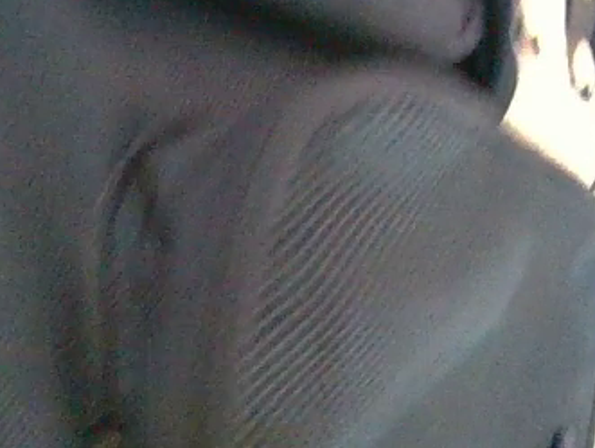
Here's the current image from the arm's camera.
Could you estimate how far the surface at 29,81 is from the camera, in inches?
3.9in
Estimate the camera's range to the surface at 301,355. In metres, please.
0.095m
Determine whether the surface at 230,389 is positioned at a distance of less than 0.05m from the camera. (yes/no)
no
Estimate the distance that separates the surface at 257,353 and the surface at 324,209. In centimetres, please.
2.3cm
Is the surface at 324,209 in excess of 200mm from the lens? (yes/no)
no
